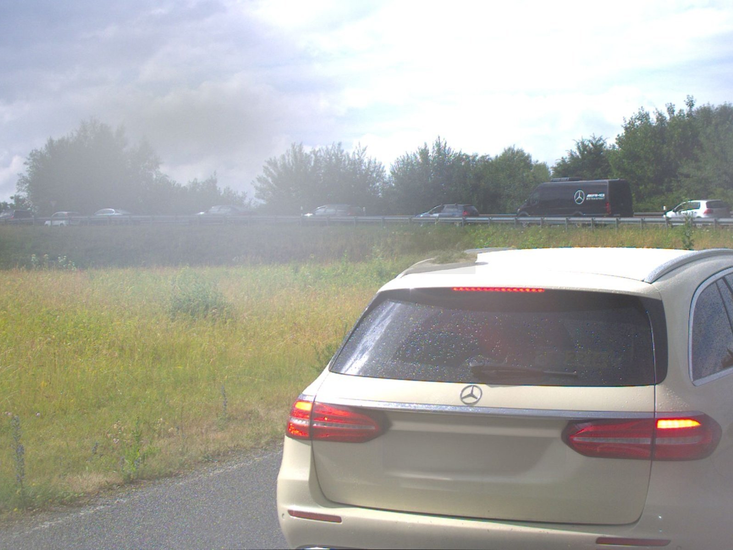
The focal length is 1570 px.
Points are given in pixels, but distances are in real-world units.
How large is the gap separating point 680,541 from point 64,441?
26.3ft

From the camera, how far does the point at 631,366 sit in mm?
5323

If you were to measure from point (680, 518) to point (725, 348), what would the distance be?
0.75 m

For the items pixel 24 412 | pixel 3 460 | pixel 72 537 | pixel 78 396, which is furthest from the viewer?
pixel 78 396

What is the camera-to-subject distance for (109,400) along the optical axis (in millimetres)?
14943

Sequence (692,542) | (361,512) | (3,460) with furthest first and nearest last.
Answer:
(3,460) → (361,512) → (692,542)

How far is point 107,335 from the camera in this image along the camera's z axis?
20.9 m

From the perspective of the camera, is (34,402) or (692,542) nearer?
(692,542)

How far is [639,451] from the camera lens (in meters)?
5.30

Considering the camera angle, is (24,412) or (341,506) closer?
(341,506)

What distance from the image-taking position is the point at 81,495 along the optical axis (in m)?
9.20

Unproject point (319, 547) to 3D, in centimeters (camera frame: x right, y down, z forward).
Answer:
(-17, 97, 566)

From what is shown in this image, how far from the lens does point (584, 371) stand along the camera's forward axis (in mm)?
5369

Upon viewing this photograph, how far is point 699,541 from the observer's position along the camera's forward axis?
5.22m

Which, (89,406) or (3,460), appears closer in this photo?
(3,460)

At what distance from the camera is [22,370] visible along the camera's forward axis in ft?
54.5

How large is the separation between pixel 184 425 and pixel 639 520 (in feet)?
27.5

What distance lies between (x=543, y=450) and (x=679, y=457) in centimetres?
46

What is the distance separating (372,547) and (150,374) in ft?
37.6

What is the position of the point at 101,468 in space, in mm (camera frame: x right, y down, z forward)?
(-1816, 1316, 10764)

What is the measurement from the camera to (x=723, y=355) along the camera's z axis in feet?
19.0

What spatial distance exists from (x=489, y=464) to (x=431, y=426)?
0.25 meters

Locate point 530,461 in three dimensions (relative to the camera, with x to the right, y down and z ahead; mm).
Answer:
(567, 639, 5427)
